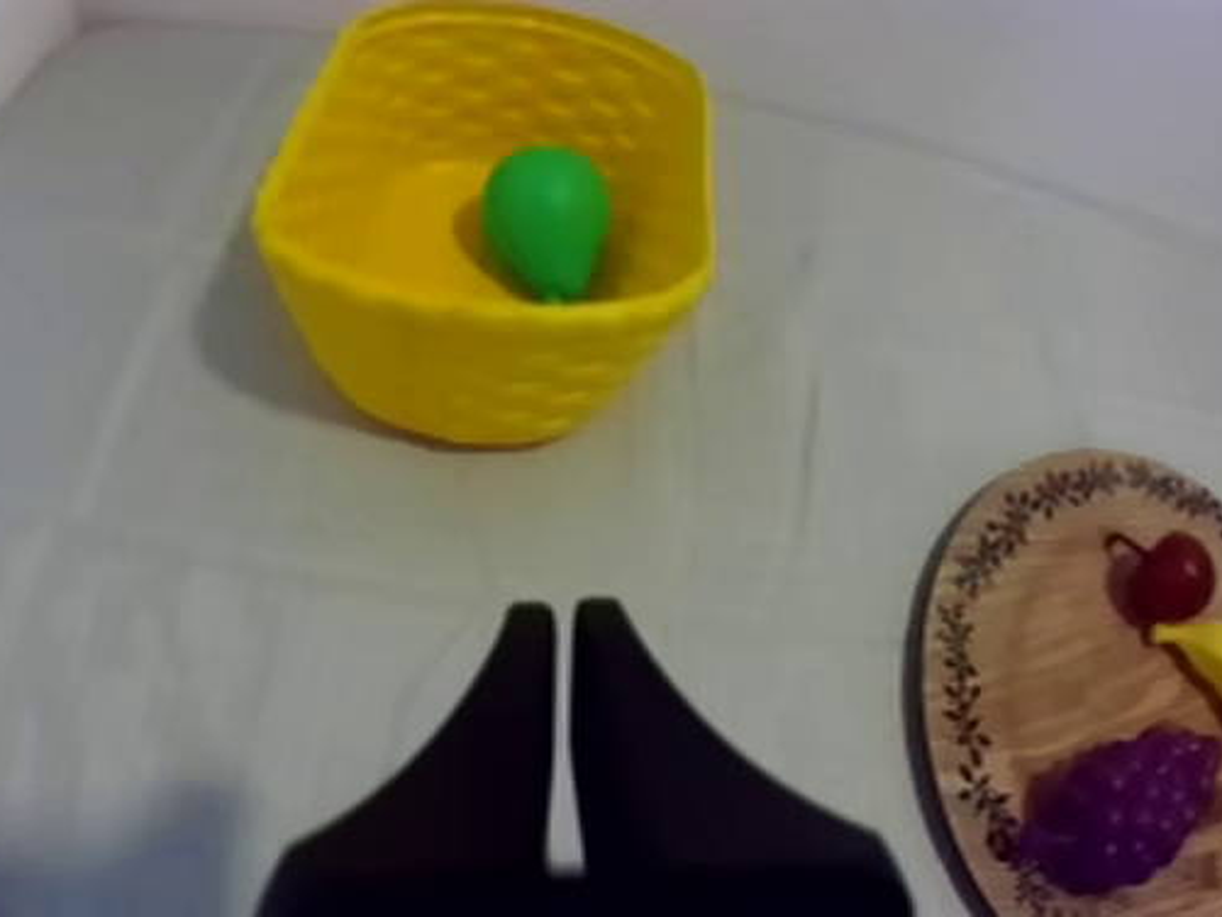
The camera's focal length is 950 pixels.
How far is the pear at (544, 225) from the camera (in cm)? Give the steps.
Physical size: about 6.6 cm
Endpoints: (481, 225), (608, 225)
Size in the image = 608 - 481 = 127 px
Depth = focal length * physical size / size in the image = 950 * 6.6 / 127 = 49.4 cm
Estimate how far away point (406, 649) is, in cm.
40.1
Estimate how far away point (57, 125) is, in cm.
53.4
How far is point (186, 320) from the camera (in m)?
0.469
